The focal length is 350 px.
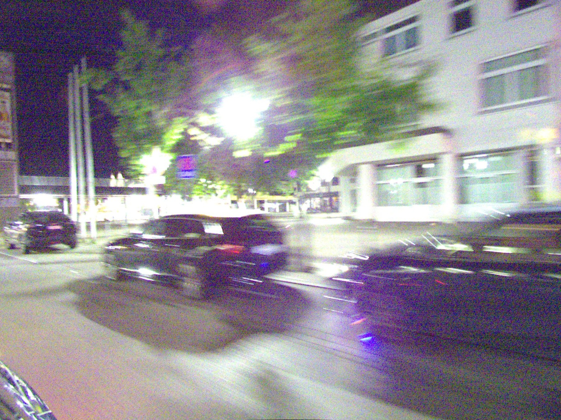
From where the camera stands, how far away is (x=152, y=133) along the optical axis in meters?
11.6

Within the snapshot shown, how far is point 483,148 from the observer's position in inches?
630

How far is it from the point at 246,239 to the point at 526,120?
14.6 meters

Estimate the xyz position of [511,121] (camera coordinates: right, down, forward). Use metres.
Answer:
(9.94, -3.71, 14.69)

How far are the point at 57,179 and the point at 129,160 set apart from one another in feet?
117

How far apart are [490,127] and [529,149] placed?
88.0 inches

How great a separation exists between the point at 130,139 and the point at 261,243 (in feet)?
25.0

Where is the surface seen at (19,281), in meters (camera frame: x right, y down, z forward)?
(-5.75, 1.54, 7.94)

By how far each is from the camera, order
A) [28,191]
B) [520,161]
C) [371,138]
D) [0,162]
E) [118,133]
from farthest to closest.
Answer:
[28,191] → [0,162] → [520,161] → [118,133] → [371,138]

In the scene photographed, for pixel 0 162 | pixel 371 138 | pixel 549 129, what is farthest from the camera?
pixel 0 162

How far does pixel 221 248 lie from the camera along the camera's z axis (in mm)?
5424

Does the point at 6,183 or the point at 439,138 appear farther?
the point at 6,183

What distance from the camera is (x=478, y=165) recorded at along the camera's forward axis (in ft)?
56.9

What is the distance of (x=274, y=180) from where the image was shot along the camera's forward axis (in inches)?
1152

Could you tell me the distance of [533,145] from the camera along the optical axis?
15450mm

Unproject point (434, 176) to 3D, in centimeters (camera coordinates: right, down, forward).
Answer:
(834, -174, 1862)

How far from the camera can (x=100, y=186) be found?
43962 millimetres

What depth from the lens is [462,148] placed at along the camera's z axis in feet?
54.4

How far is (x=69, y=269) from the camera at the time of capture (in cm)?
962

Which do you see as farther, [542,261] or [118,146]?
[118,146]

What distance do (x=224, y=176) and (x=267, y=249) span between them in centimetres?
2227

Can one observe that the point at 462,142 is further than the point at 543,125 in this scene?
Yes

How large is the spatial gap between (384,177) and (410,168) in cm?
198
